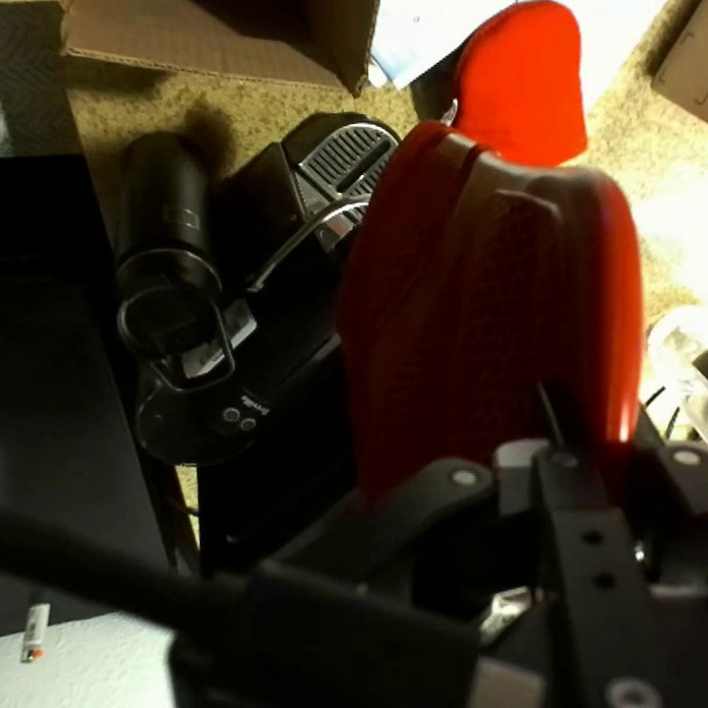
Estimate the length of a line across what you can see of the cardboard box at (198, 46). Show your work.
True size ≈ 15.5 cm
Edges: (64, 46), (369, 46)
Size in the image = 369 − 64 = 305 px
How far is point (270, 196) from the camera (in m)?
0.62
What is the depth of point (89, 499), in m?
0.91
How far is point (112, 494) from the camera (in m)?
0.91
